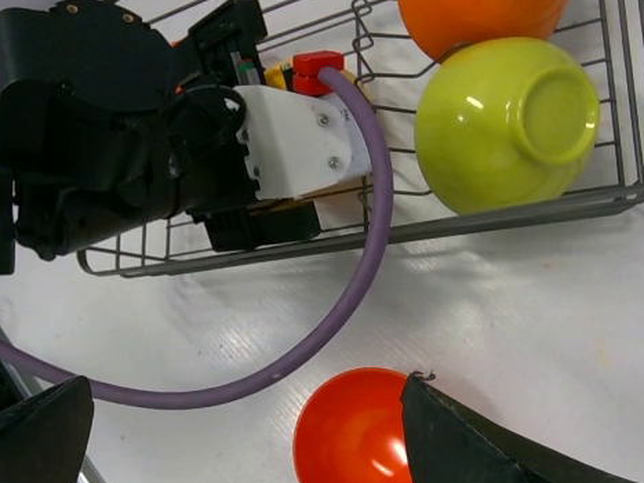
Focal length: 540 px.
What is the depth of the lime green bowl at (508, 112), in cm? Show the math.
Real size: about 9.3 cm
Edge pixels: (493, 40), (521, 204)
Apparent size = sqrt((521 - 493)^2 + (204 - 40)^2) = 166 px
Depth = focal length * real size / apparent size = 540 * 9.3 / 166 = 30.3 cm
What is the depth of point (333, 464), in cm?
39.3
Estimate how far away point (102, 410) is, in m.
0.546
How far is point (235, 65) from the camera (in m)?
0.285
